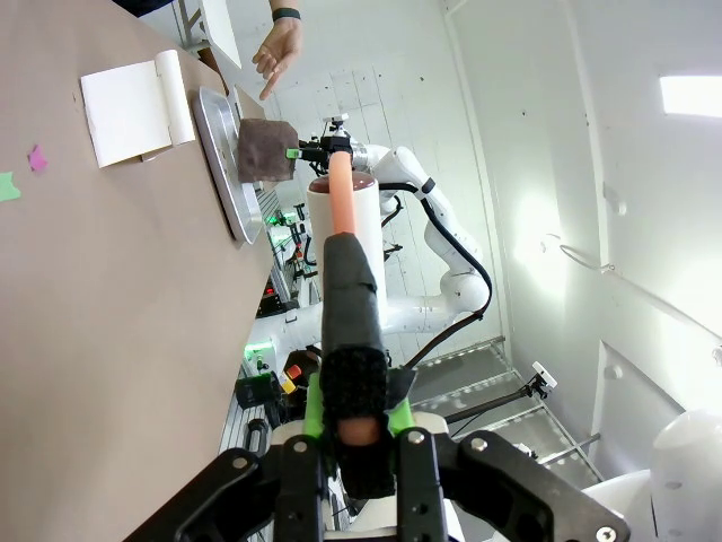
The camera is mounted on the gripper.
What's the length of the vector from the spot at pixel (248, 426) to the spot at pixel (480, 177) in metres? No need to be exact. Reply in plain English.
Close to 3.9 m.
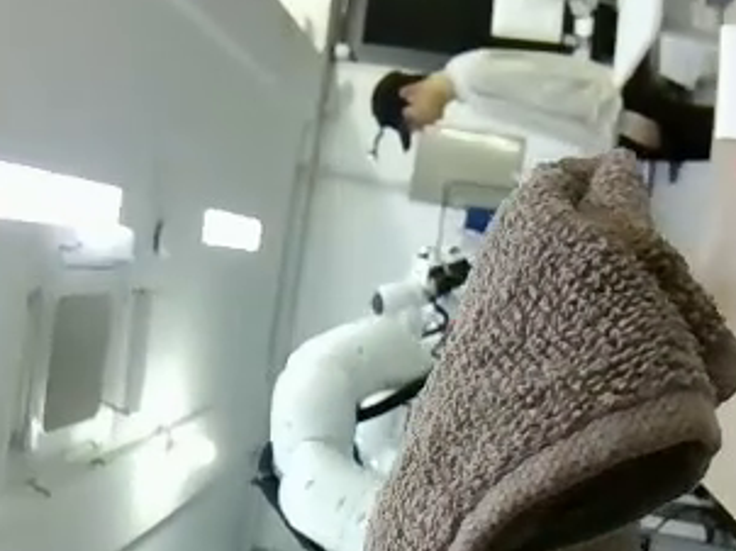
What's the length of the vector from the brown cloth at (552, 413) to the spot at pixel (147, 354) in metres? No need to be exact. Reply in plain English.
Close to 4.0 m.
